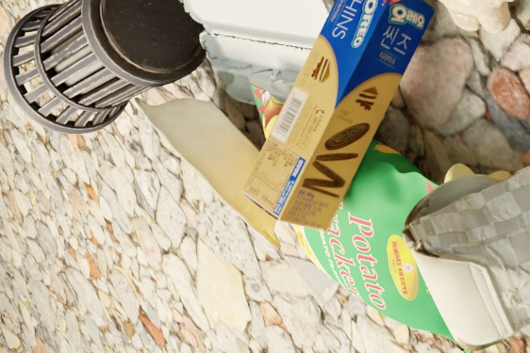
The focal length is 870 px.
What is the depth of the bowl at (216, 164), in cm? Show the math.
Edges: (138, 101), (277, 243)
Actual size ≈ 20.9 cm
Apparent size = √((277 − 138)² + (243 − 101)²) = 199 px
Distance from the camera = focal length × actual size ÷ apparent size = 870 × 20.9 ÷ 199 = 91.4 cm
